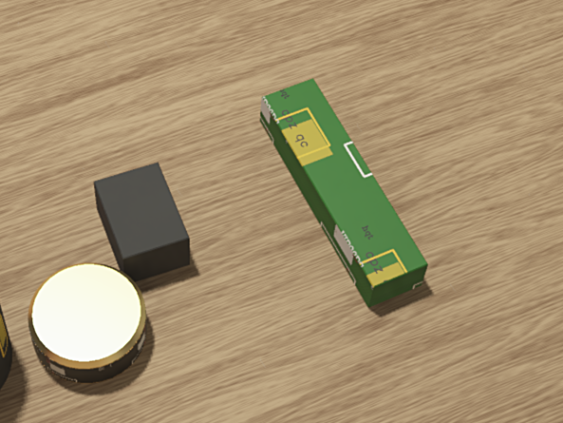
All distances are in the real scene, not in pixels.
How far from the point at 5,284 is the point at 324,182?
0.256m

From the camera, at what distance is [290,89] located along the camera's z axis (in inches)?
40.79

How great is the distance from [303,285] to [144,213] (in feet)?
0.439

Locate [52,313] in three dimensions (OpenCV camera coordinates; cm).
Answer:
(-16.5, 7.3, 92.1)

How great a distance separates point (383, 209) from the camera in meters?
0.983

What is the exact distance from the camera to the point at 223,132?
105.3 cm

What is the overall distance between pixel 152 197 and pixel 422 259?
208mm

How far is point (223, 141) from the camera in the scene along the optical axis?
3.441 feet

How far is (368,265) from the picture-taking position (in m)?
0.957

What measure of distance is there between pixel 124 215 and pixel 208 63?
0.192 meters

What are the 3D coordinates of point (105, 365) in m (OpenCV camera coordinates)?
(-0.125, 0.109, 0.908)

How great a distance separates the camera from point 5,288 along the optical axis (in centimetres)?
96.8

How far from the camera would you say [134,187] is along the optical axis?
3.184ft

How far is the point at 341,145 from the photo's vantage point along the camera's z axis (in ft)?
3.316

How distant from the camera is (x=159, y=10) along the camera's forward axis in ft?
3.659

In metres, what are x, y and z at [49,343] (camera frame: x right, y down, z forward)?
(-0.164, 0.094, 0.909)
